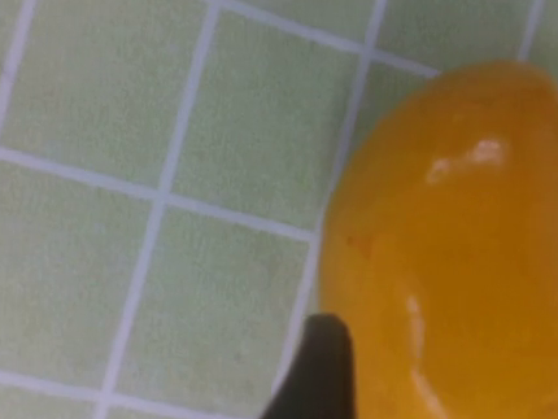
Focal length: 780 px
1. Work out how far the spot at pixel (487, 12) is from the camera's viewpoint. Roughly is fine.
22 cm.
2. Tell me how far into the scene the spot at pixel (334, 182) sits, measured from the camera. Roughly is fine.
21 cm.
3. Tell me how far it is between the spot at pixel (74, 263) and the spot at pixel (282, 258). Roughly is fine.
5 cm.
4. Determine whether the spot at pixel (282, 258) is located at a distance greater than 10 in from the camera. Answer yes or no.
No.
